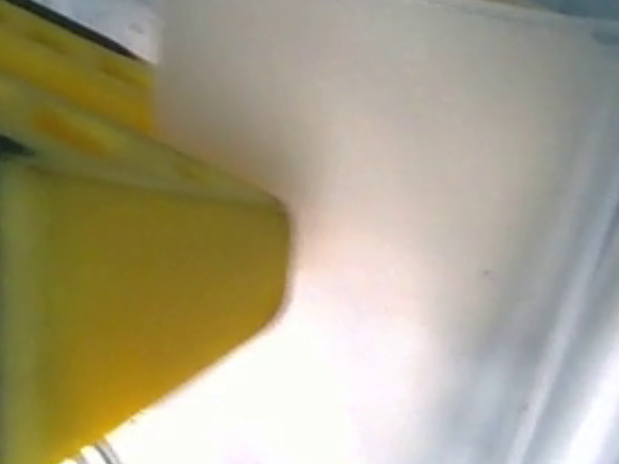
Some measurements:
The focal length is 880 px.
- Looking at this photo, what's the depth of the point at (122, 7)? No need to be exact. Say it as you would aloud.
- Nineteen centimetres.
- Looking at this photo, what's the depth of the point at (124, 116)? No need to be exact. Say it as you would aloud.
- Eleven centimetres.
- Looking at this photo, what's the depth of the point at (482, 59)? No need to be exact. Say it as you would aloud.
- Ten centimetres.
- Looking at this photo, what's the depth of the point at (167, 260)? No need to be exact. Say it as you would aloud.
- Nine centimetres.
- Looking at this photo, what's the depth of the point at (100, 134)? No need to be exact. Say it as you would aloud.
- Nine centimetres.
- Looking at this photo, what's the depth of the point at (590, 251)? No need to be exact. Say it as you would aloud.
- Eleven centimetres.
